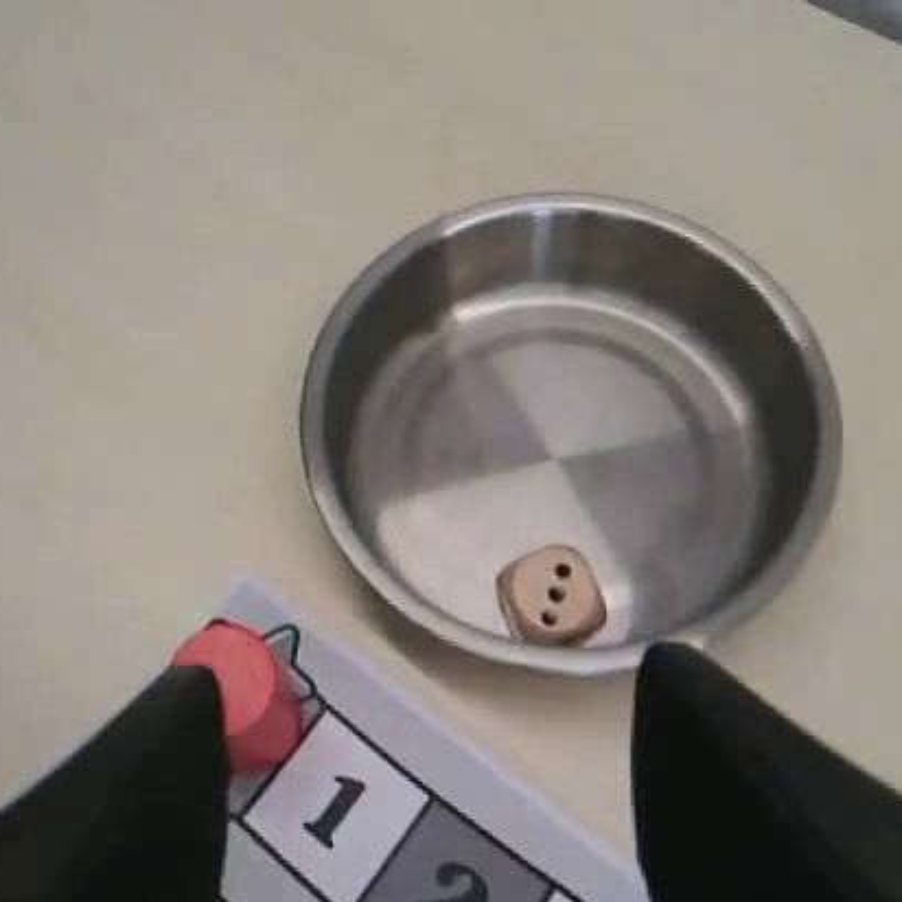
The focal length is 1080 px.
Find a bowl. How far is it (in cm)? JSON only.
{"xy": [570, 371], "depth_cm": 41.4}
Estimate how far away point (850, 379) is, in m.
0.409
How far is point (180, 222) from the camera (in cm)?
46.1
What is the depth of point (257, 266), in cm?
44.9
